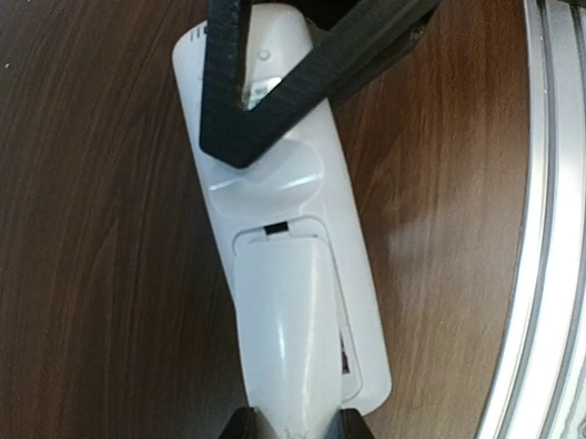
What's the z-distance of point (58, 381) from the camera? Measure in millimetres. Digits only.
251

the depth at point (384, 412)? Measure in millimetres. Digits only.
193

In terms of distance to the camera, which is greater: point (347, 65) or point (169, 223)?
point (169, 223)

Estimate the distance that separates point (347, 65) and point (169, 223). Measure in millimetres. Digits only.
191

